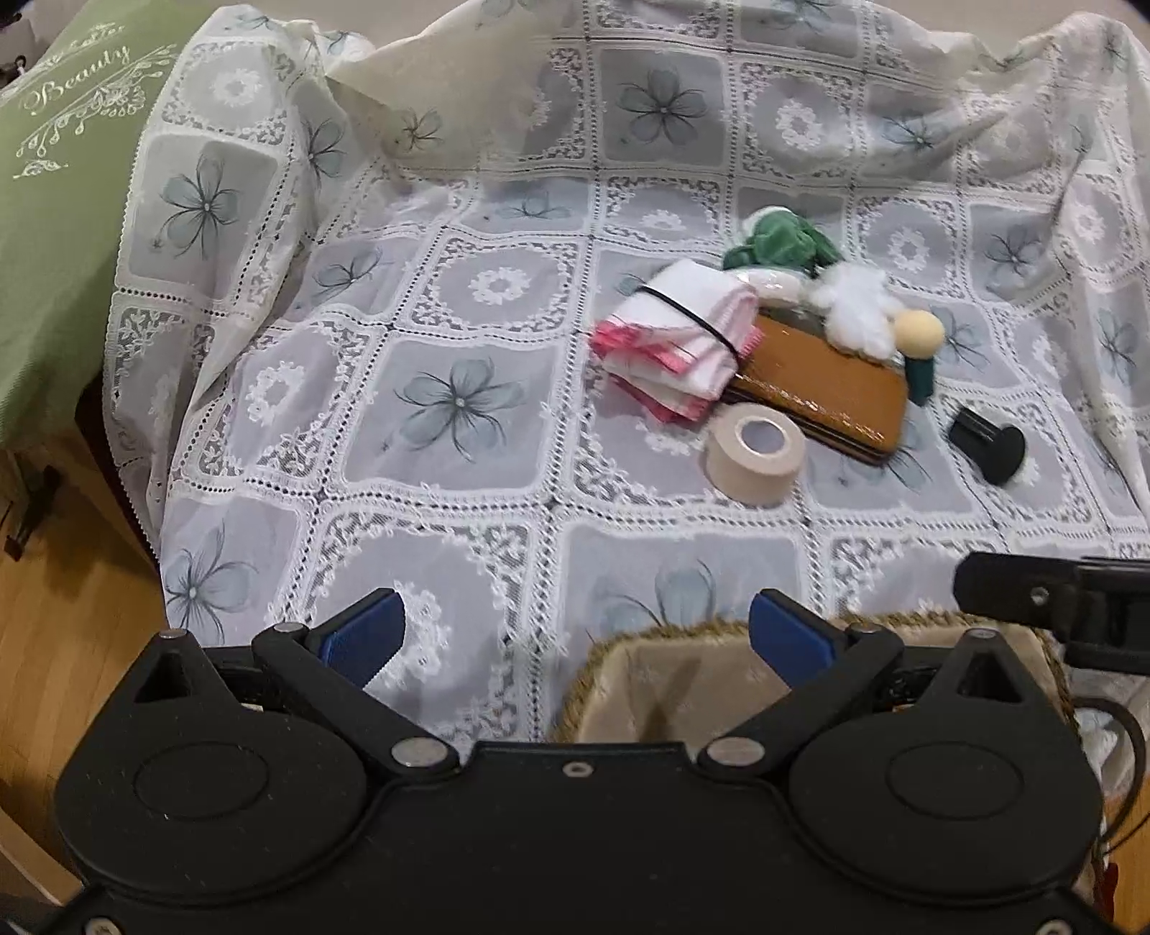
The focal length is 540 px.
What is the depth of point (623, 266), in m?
0.39
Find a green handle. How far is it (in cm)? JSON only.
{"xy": [921, 346], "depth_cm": 27.8}
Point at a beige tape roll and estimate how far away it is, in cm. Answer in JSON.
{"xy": [755, 454], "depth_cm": 24.0}
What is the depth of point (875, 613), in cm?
20.7
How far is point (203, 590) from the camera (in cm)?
21.9
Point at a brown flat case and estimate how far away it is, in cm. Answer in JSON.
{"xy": [827, 389], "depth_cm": 27.9}
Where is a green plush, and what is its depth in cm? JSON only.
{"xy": [780, 242], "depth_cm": 34.5}
